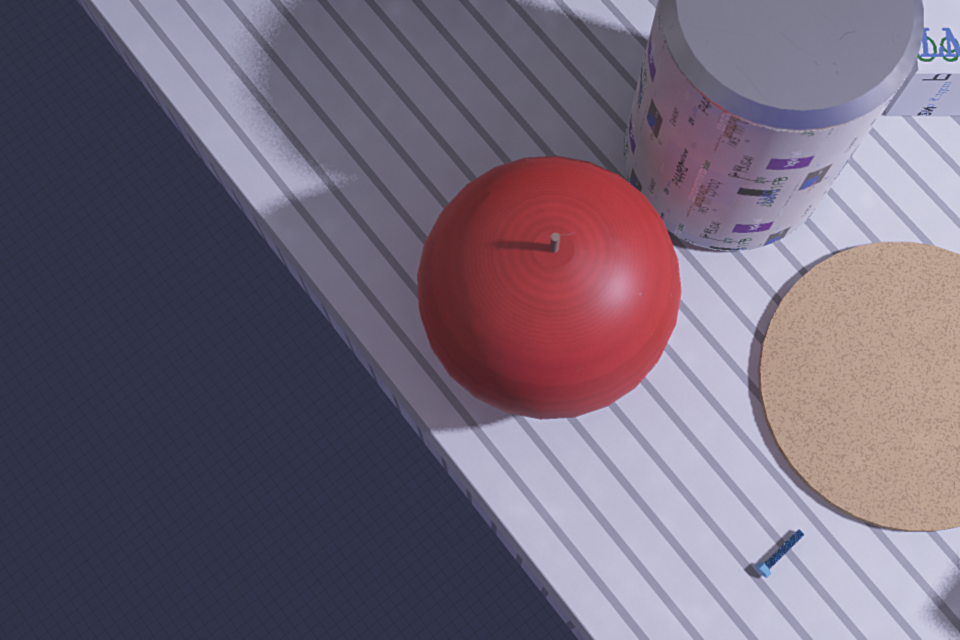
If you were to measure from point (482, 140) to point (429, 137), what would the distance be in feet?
0.063

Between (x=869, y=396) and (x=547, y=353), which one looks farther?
(x=869, y=396)

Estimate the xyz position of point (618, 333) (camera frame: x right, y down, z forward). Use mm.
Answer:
(41, 4, 371)

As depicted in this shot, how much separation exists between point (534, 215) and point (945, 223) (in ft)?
0.554

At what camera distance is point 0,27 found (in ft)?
4.500

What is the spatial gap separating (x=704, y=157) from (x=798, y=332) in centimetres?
8.8

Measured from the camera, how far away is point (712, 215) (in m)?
0.415

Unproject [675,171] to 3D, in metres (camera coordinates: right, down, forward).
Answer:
(0.062, -0.047, 0.402)

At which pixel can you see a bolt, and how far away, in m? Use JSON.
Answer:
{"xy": [779, 554], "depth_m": 0.416}

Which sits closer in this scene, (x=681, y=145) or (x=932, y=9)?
(x=681, y=145)

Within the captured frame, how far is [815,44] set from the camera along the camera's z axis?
34.8cm

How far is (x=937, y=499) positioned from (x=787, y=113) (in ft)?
0.506

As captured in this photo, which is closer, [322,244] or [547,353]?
[547,353]

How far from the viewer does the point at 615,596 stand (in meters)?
0.416

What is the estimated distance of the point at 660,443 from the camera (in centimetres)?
43.0

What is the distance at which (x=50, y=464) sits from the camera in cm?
124.1

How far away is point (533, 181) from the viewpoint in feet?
1.245

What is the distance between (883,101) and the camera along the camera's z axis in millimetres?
348
